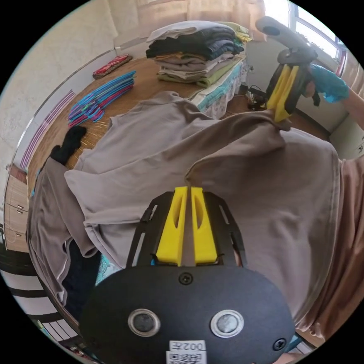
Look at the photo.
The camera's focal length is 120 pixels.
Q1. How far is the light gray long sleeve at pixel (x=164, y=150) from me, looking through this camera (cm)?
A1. approx. 26.6 cm

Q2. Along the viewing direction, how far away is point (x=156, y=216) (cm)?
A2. approx. 8.6 cm

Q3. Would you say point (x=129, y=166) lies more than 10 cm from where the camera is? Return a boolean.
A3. true

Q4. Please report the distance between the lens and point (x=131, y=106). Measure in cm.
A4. approx. 42.3 cm

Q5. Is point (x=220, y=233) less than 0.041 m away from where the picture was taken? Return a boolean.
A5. false

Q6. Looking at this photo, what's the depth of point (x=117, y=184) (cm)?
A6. approx. 25.8 cm

